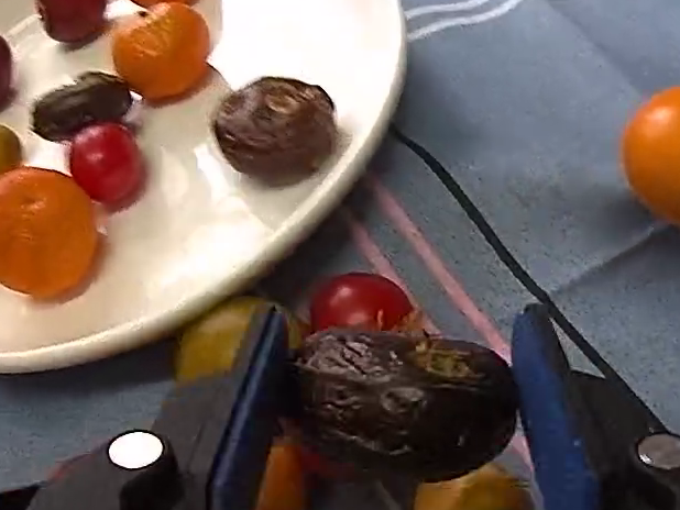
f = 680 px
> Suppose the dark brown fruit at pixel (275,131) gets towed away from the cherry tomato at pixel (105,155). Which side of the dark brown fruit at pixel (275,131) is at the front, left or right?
right
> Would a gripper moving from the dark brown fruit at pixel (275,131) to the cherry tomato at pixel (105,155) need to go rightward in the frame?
no
